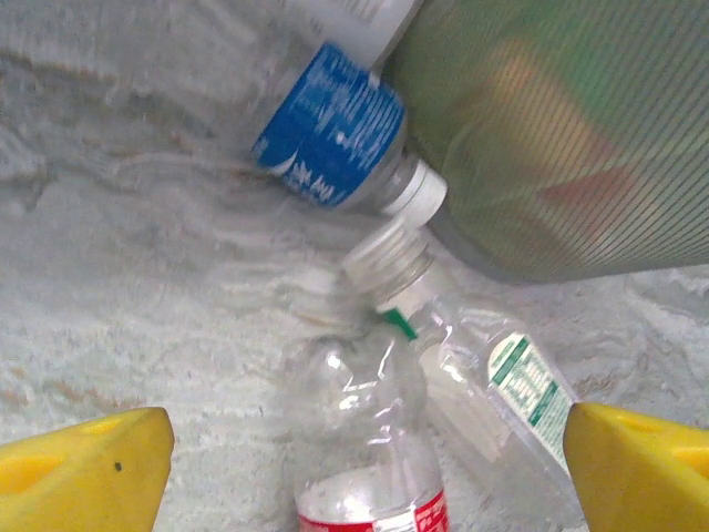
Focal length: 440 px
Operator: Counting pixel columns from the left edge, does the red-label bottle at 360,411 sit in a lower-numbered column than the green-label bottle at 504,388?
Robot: yes
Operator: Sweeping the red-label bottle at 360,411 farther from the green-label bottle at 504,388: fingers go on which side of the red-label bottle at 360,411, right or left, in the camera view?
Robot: right
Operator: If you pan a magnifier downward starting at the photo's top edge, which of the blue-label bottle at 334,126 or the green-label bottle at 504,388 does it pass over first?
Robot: the blue-label bottle
